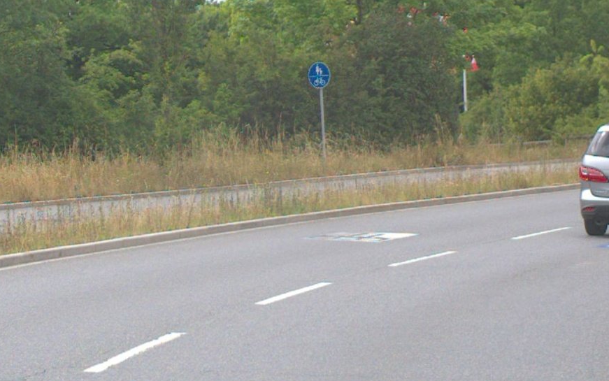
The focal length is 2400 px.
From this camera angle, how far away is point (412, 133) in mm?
61580

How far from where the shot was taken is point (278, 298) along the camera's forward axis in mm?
21961

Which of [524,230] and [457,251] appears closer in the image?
[457,251]

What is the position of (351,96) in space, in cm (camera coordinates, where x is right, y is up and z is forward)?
(117, 232, 6003)

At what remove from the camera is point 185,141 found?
49147mm

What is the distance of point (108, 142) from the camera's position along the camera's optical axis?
180ft

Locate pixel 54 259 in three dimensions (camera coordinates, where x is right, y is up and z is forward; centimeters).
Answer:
(-277, -76, 2644)

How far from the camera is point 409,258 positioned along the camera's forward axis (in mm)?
28166

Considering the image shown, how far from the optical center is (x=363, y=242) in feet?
101

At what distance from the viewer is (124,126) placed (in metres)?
55.2

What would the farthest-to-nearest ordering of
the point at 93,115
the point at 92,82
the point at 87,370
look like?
the point at 92,82, the point at 93,115, the point at 87,370

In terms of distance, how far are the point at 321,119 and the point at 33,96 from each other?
28.8 feet

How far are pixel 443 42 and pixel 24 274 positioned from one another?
39093 mm

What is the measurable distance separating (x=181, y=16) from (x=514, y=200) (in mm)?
10171

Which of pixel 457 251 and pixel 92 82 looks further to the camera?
pixel 92 82

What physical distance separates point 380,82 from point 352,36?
23.6 feet

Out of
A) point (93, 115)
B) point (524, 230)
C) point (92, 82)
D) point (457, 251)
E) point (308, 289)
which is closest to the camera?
point (308, 289)

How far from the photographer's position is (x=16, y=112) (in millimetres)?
53119

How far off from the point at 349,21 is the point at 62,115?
9.06 meters

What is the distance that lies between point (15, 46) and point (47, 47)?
220 cm

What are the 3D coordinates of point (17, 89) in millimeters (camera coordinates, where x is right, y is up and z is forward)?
(-6460, 2245, 53691)

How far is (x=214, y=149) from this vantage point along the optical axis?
188 ft
